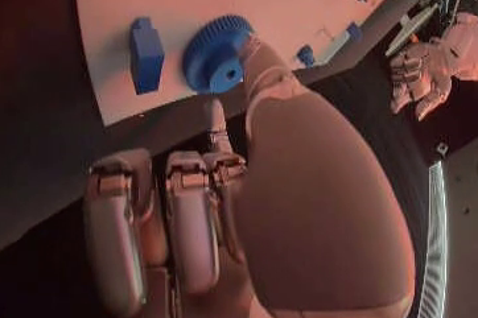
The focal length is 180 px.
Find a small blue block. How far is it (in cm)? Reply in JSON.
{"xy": [147, 54], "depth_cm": 6.8}
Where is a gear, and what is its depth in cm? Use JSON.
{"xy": [218, 56], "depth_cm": 11.6}
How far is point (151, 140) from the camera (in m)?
0.188
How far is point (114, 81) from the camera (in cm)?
9.1
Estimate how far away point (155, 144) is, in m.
0.202
